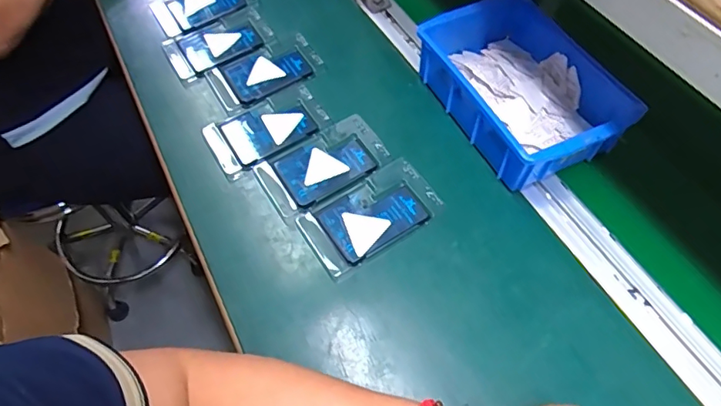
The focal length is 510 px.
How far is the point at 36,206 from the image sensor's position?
2.732ft

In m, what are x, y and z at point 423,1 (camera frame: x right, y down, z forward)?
(0.101, -0.324, 0.817)

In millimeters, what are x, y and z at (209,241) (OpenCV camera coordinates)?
(-147, 37, 492)

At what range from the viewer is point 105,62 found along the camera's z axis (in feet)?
2.678

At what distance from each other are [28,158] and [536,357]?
0.758 metres

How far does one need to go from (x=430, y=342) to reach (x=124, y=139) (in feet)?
1.869

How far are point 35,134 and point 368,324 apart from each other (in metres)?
0.606

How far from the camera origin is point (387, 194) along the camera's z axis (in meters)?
0.498

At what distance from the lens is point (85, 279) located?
44.81 inches

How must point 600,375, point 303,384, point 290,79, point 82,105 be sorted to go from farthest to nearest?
point 82,105 → point 290,79 → point 600,375 → point 303,384

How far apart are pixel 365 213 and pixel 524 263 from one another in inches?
5.95

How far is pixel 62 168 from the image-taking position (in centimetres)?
77.9

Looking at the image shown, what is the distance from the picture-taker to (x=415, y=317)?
44.0cm

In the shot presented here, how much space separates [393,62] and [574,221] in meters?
0.262

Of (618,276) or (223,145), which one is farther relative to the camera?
(223,145)

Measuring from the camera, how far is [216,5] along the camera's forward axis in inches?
25.54

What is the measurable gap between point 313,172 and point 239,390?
0.295m

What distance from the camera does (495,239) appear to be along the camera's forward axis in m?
0.477

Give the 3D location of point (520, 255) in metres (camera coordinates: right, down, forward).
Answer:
(0.145, 0.047, 0.471)

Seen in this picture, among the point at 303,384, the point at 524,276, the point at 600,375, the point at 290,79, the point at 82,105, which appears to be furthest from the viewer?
the point at 82,105

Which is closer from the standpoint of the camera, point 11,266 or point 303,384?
point 303,384

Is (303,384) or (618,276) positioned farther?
(618,276)

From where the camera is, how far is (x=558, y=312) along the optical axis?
43.7 centimetres
